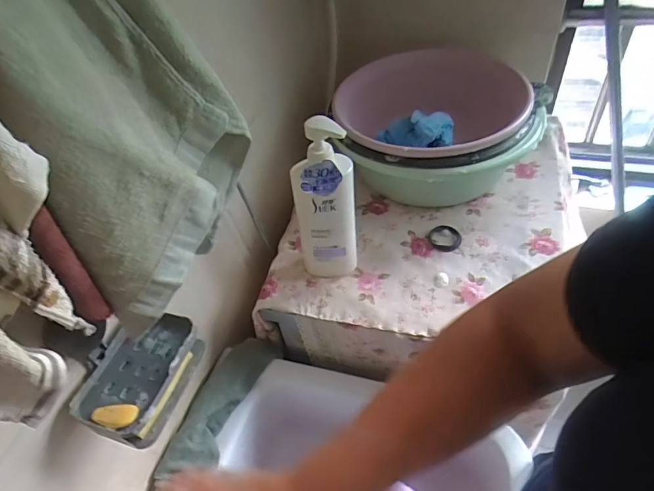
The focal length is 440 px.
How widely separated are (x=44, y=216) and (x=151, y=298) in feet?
0.375

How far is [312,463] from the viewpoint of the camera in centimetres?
30.7

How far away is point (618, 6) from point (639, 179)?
45.0 centimetres

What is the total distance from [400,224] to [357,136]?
0.588 ft

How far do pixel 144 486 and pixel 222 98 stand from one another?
20.82 inches

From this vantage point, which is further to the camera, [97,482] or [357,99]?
[357,99]

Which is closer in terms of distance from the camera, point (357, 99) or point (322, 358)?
point (322, 358)

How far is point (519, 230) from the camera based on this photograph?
2.451 ft

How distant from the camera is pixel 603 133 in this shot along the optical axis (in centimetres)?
111.1

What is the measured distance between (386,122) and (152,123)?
81.5 cm

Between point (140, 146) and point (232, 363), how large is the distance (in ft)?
1.497

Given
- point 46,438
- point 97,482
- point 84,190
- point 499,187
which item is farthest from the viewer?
point 499,187

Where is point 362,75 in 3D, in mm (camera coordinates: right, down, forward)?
(76, -368, 944)

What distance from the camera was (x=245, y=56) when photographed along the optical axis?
86.9cm

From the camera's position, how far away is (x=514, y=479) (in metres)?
0.593

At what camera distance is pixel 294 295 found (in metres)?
0.700

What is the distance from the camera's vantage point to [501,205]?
794 millimetres

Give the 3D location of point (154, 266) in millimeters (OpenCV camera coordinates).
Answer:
(-155, 19, 390)

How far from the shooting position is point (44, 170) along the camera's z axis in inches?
11.28

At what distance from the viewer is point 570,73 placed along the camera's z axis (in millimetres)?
1356

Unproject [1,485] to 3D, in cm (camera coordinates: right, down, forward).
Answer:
(-30.2, 22.3, 40.4)

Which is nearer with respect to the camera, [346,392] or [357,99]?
[346,392]

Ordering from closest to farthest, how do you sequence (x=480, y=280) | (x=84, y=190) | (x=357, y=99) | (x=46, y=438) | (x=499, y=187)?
(x=84, y=190)
(x=46, y=438)
(x=480, y=280)
(x=499, y=187)
(x=357, y=99)
